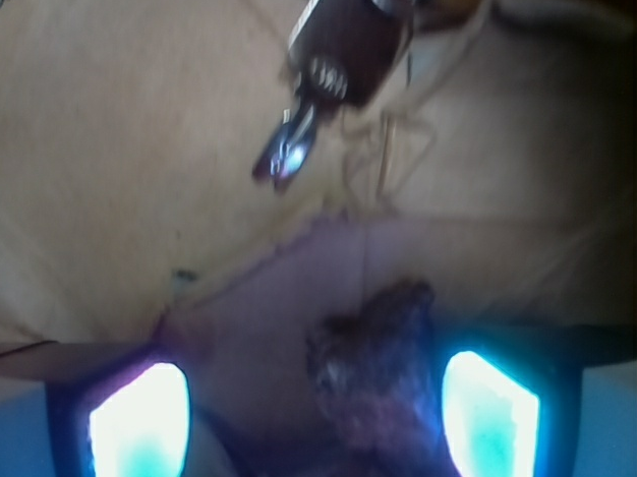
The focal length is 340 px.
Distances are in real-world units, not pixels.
| dist pixel (105, 194) to pixel (173, 235) | 0.8 in |
| 3D dist pixel (428, 103) to pixel (341, 39) | 1.0 in |
| distance from camera to pixel (105, 194) | 3.3 in |
| spatial distance pixel (586, 134) to pixel (104, 190) | 4.7 in |
| pixel (104, 190) camera depth | 3.3 in |
